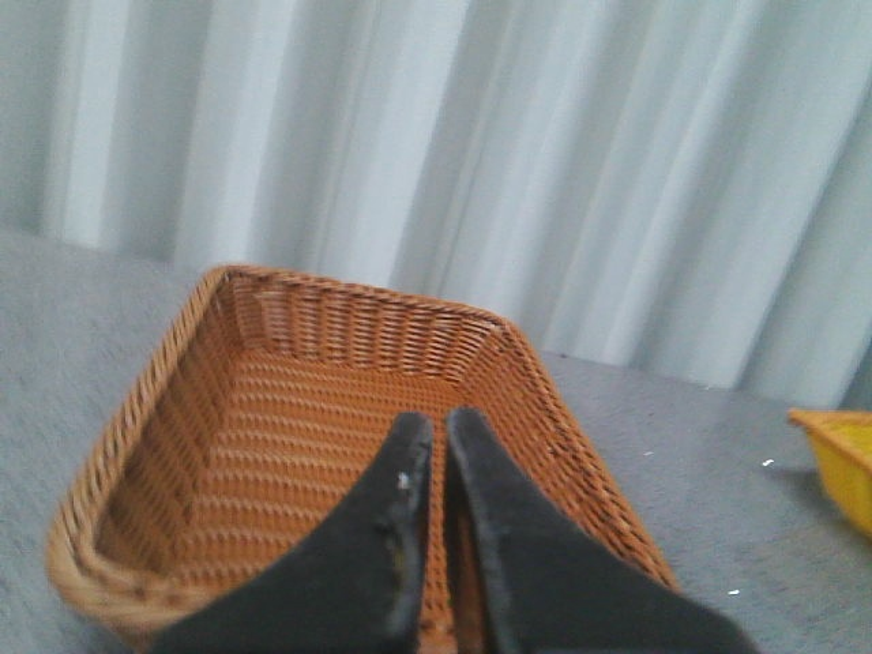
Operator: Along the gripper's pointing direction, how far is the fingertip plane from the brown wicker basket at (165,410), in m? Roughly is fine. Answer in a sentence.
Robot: The fingertips would come level with the brown wicker basket at (165,410) after a forward move of 0.19m.
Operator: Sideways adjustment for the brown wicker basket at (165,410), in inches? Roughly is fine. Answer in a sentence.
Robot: The lateral move that lines the hand up with the brown wicker basket at (165,410) is 5in to the left.
